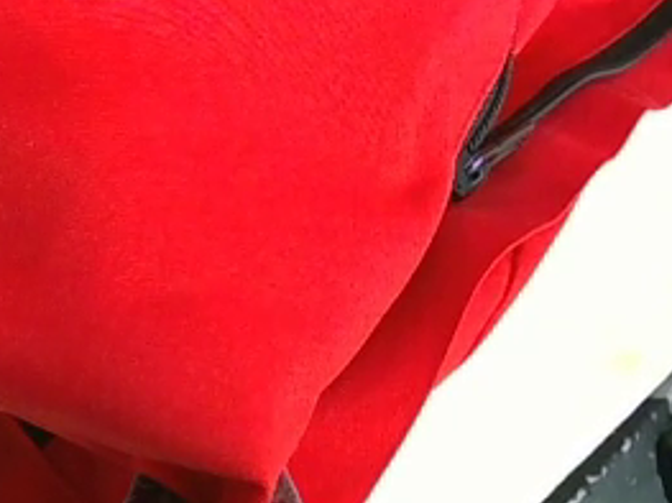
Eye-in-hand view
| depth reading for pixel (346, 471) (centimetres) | 20.1 |
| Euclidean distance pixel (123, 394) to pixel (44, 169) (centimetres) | 2.9 |
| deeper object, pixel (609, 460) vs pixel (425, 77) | pixel (609, 460) |
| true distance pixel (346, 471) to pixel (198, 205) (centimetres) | 9.0 |
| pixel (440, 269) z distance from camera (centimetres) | 23.0 |
